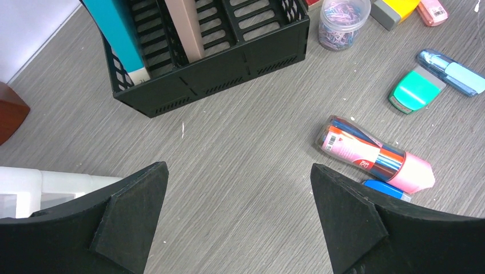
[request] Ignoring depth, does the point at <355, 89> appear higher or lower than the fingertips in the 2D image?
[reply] Higher.
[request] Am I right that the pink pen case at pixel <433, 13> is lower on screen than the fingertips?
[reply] No.
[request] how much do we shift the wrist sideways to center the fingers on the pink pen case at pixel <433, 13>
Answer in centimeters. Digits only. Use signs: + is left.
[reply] -26.3
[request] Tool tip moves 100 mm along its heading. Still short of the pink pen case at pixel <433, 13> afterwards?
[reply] Yes.
